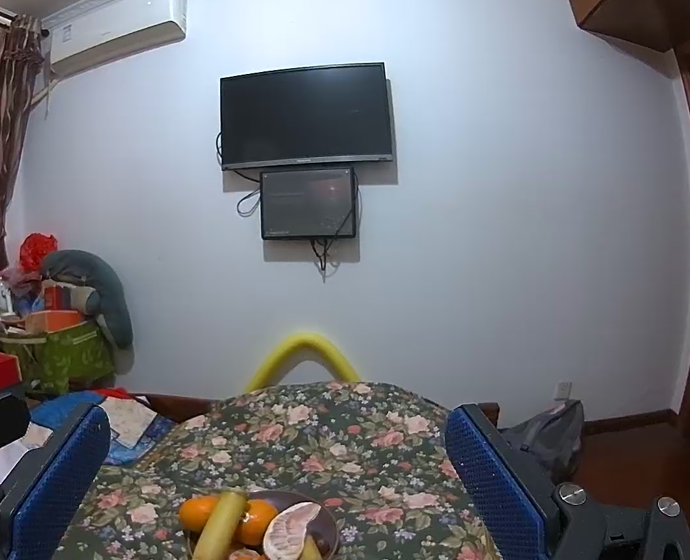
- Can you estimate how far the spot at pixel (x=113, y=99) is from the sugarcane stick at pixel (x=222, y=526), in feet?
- 6.8ft
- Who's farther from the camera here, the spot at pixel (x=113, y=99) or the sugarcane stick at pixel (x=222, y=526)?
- the spot at pixel (x=113, y=99)
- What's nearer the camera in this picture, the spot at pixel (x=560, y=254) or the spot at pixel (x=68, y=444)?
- the spot at pixel (x=68, y=444)
